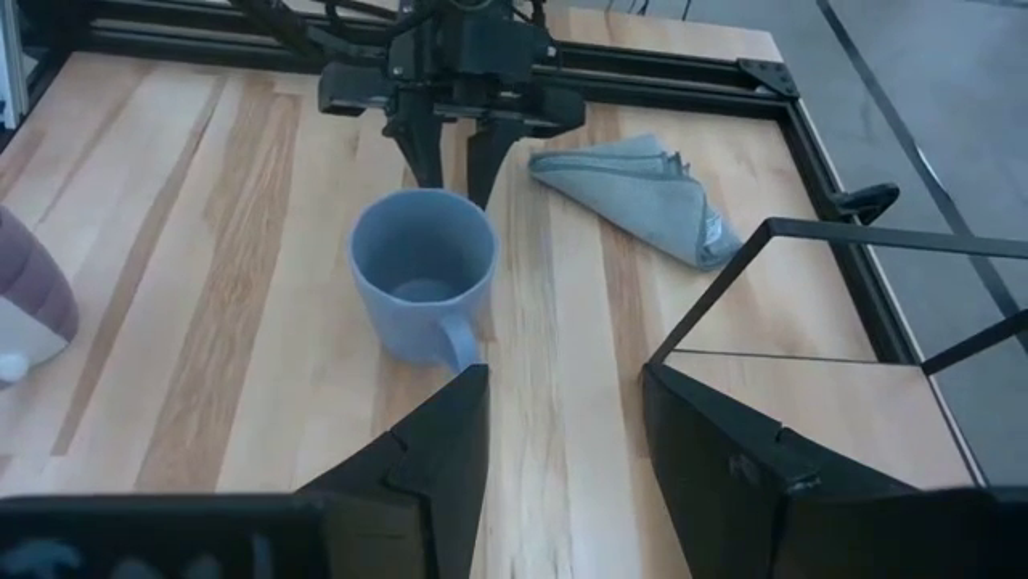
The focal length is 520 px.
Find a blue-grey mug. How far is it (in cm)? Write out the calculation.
Pixel: (423, 238)
Opposite edges: (351, 264), (489, 288)
Span in pixels = sqrt((489 - 351)^2 + (288 - 264)^2) = 140 px
Physical span: about 8.7 cm
Depth = focal length * physical span / span in pixels = 520 * 8.7 / 140 = 32.3 cm
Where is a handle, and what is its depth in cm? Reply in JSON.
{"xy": [461, 344], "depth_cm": 30.2}
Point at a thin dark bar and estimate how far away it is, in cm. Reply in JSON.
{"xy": [983, 343], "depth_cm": 33.4}
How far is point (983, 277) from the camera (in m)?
1.68
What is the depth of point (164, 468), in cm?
31.5
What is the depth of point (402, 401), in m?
0.36
